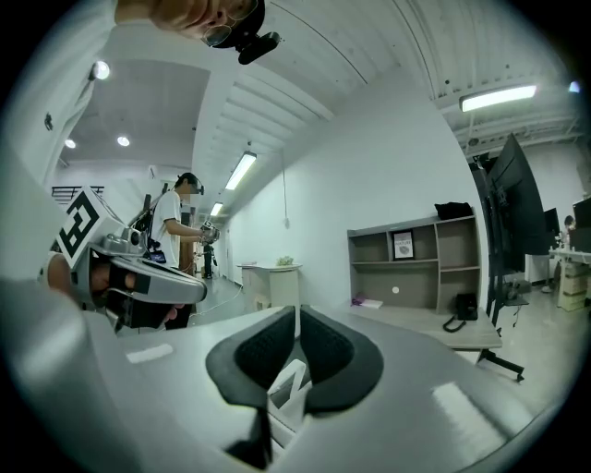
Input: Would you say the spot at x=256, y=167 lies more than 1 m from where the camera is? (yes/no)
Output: yes
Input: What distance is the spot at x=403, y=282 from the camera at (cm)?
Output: 83.4 cm
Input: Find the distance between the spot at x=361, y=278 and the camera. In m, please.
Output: 1.101 m
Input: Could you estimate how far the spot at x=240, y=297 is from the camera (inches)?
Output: 107.6 in
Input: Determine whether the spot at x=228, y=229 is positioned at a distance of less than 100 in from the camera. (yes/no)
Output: no
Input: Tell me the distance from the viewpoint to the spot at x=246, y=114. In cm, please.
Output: 143.8 cm
